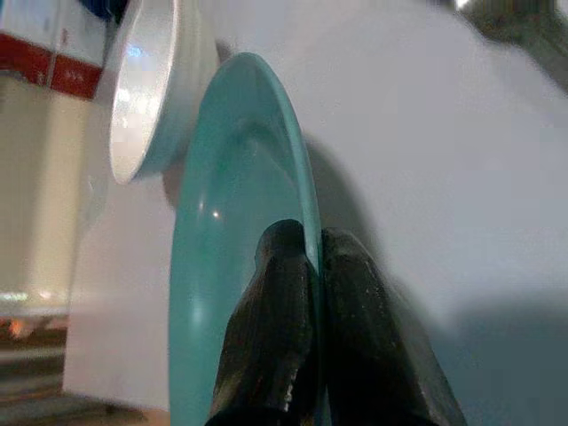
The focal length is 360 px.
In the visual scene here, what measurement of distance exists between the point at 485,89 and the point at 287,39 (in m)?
0.122

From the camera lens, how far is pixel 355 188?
151 millimetres

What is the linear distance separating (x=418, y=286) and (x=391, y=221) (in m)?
0.025

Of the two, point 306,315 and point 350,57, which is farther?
point 350,57

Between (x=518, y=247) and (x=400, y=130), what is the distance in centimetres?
5.8

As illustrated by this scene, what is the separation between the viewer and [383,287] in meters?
0.066

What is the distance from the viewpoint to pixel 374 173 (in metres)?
0.144

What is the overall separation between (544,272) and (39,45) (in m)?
0.989

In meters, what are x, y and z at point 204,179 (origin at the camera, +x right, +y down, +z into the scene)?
(-0.046, -0.018, 0.213)

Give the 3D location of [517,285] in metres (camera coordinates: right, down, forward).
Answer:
(0.066, 0.021, 0.100)

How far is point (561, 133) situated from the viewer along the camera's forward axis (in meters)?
0.096

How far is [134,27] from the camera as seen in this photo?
11.88 inches

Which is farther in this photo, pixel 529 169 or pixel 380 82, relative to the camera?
pixel 380 82

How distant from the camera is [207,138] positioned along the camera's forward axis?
0.196 metres

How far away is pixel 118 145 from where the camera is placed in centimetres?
30.7

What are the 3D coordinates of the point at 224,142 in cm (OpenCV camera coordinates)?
(-3.1, -3.6, 19.2)

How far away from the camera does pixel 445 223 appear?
0.390ft

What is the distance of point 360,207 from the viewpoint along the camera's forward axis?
0.484 feet

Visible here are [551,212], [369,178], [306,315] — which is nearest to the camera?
[306,315]

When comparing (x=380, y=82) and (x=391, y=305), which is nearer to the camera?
(x=391, y=305)

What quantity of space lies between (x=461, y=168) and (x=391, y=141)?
3.0cm

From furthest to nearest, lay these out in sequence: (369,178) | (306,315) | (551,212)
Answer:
(369,178) → (551,212) → (306,315)

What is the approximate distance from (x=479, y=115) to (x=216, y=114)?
119 mm
